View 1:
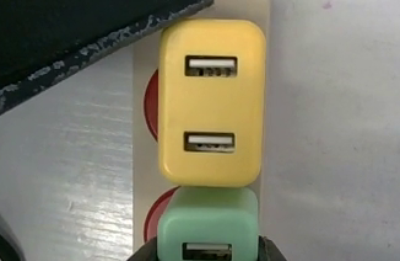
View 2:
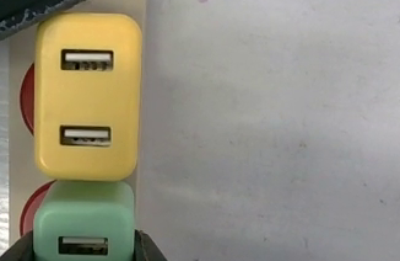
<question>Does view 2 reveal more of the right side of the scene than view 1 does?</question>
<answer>yes</answer>
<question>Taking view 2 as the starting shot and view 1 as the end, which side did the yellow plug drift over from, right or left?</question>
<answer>left</answer>
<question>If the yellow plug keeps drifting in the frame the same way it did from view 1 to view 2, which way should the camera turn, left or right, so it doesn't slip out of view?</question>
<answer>left</answer>
